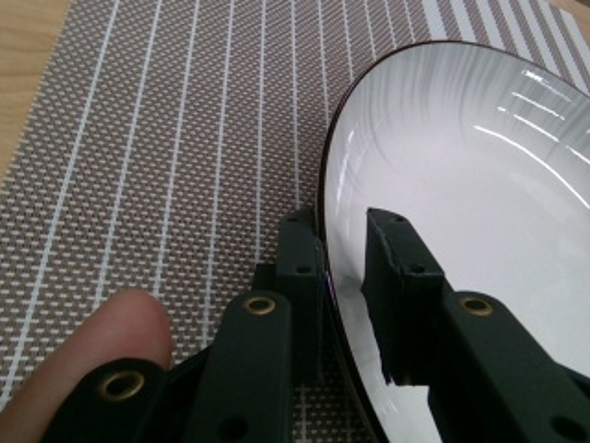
Input: depth of the spot at pixel column 292, row 50
Output: About 0.16 m.
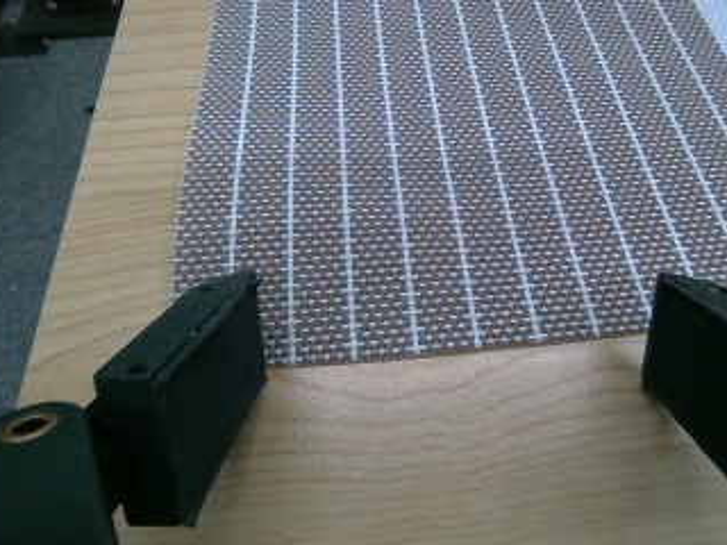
Input: depth of the spot at pixel column 346, row 94
Output: About 0.14 m.
